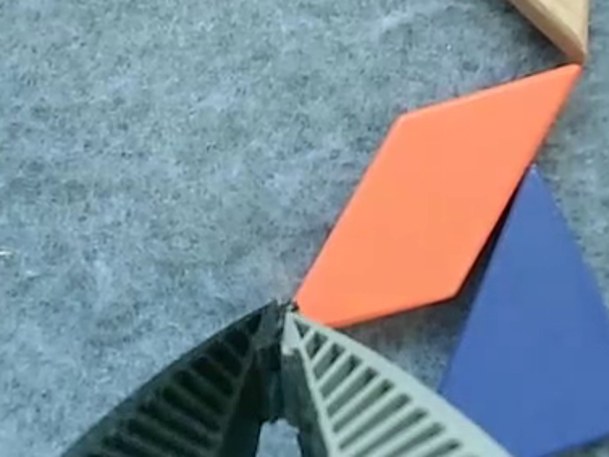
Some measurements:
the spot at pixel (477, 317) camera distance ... 13 cm
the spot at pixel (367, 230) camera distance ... 13 cm
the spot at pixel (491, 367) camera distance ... 13 cm
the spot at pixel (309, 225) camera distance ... 15 cm
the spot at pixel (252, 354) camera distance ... 11 cm
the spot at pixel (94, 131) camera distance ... 16 cm
